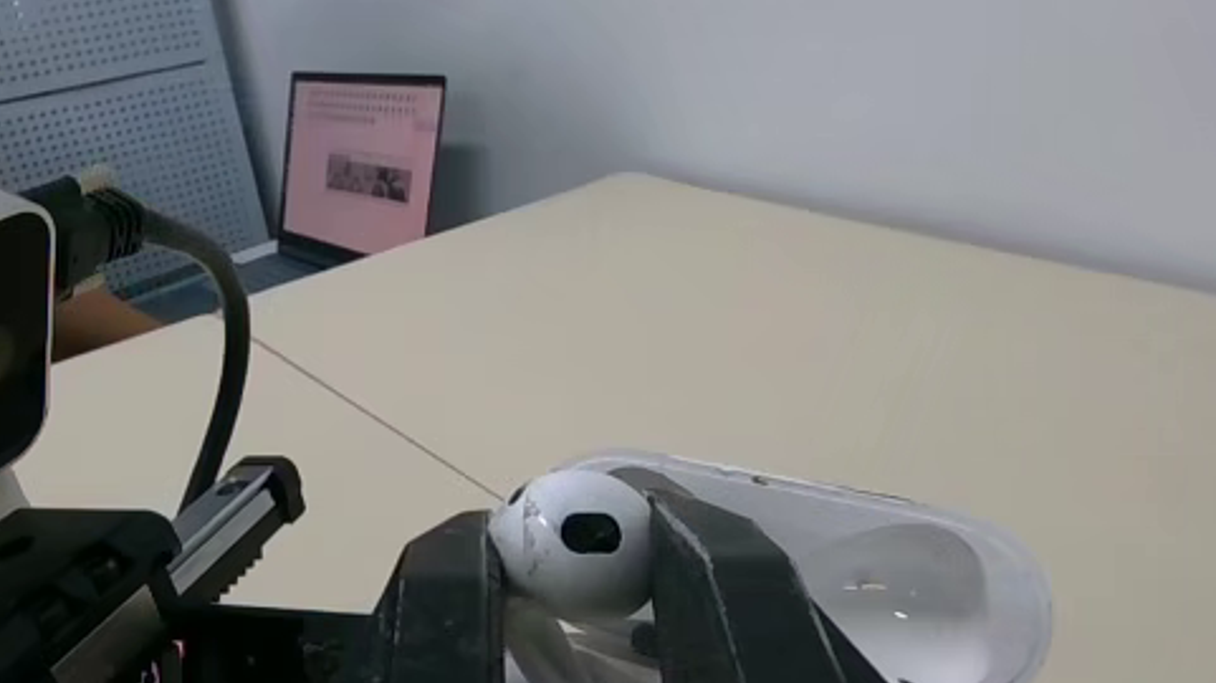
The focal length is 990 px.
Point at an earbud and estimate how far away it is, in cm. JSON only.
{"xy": [572, 535], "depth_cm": 9.5}
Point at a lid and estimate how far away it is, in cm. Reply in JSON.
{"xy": [936, 593], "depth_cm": 10.3}
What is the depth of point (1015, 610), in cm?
9.9
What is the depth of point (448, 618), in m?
0.074
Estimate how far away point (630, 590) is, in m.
0.094
